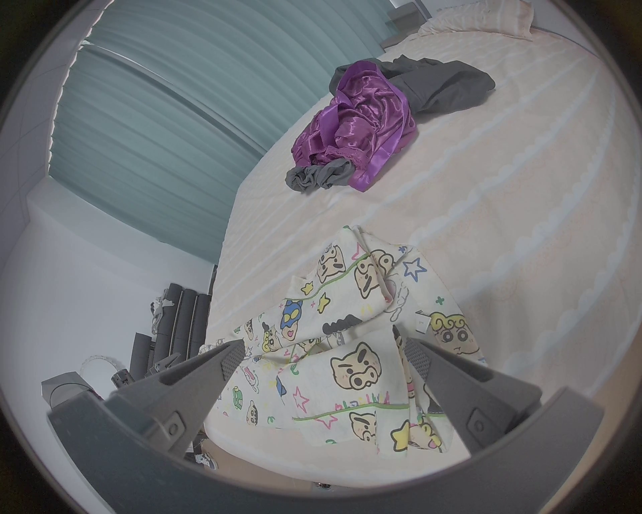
* **closest between the point at [283, 202] and the point at [212, 266]:** the point at [283, 202]
* **more distant: the point at [278, 215] or the point at [204, 176]:** the point at [204, 176]
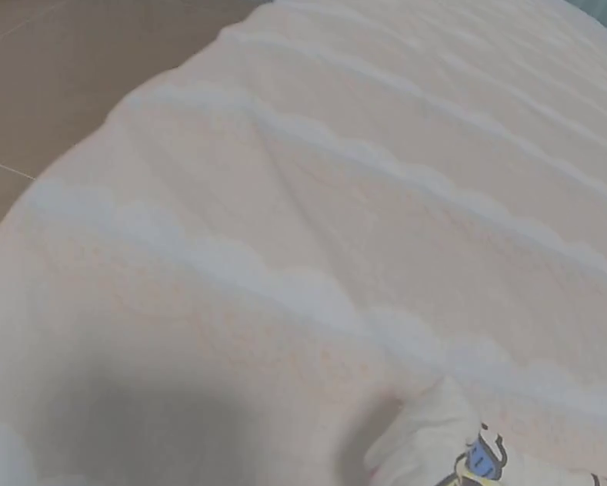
* **closest between the point at [330, 211] and the point at [298, 88]:** the point at [330, 211]
* **more distant: the point at [335, 364] or the point at [382, 191]:** the point at [382, 191]
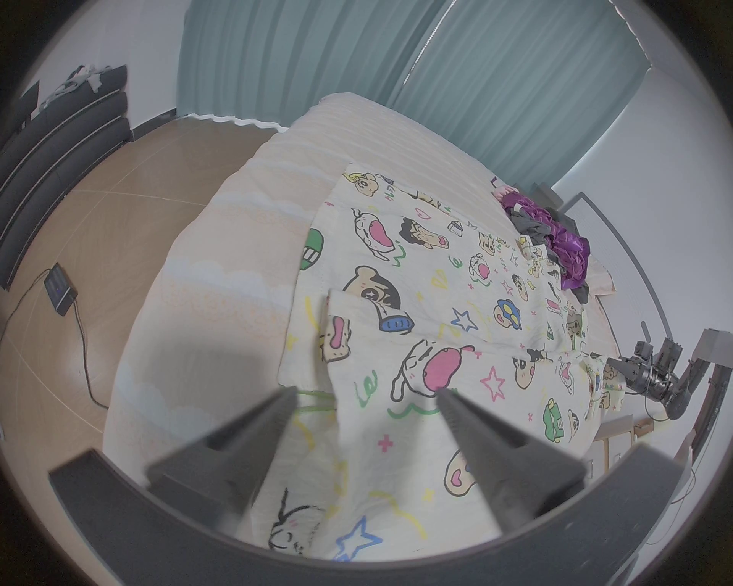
* **closest between the point at [224, 332] and the point at [369, 246]:** the point at [224, 332]
* **more distant: the point at [323, 442] or the point at [457, 316]:** the point at [457, 316]
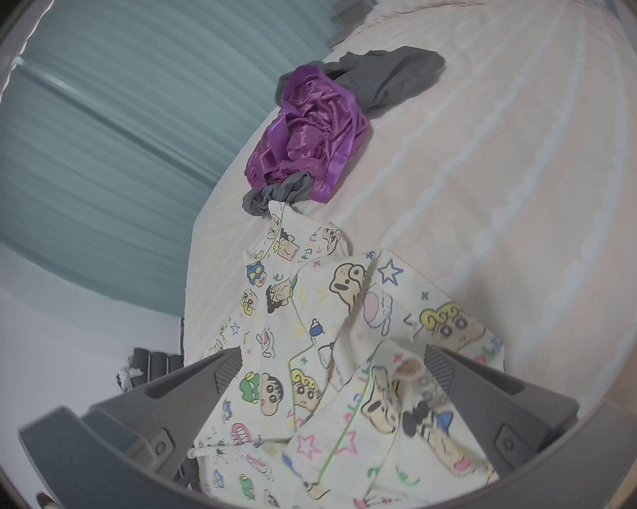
* **closest between the point at [364, 74] and the point at [301, 414]:** the point at [301, 414]
* **more distant: the point at [281, 404] or the point at [243, 315]:** the point at [243, 315]
